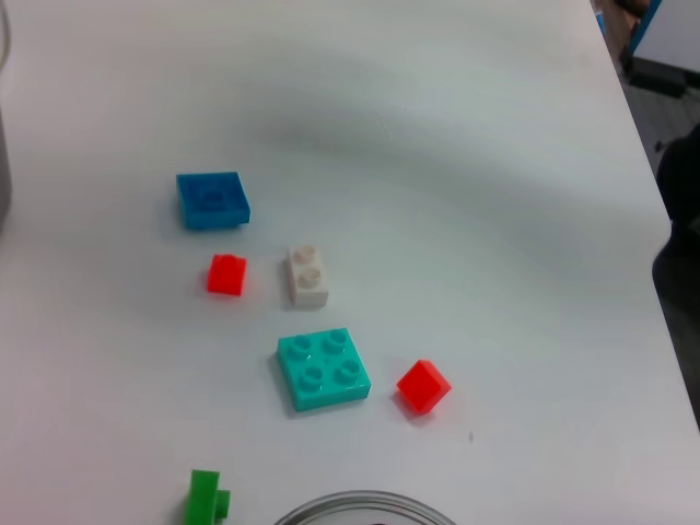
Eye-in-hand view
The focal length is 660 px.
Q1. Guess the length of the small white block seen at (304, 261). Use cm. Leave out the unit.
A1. 3

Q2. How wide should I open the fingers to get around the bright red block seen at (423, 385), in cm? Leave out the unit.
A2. 2

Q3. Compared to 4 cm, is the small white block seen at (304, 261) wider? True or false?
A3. false

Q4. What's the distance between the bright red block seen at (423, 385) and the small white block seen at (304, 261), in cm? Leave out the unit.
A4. 8

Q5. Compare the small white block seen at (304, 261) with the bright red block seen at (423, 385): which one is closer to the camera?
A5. bright red block

